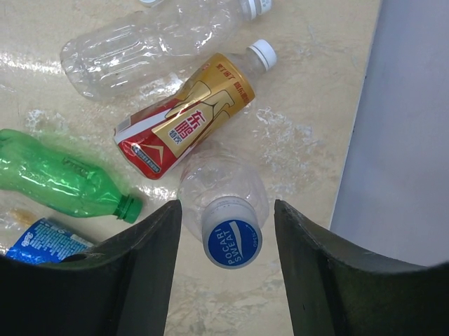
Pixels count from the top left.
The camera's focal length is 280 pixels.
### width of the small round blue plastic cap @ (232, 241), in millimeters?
That'd be about 29 mm.

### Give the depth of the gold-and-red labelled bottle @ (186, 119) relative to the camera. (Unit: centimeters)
Roughly 25.8 cm from the viewpoint.

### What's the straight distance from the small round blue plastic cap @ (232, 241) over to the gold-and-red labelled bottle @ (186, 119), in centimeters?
Straight line: 15.8 cm.

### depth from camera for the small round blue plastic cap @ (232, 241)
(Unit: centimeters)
Close to 13.1 cm.

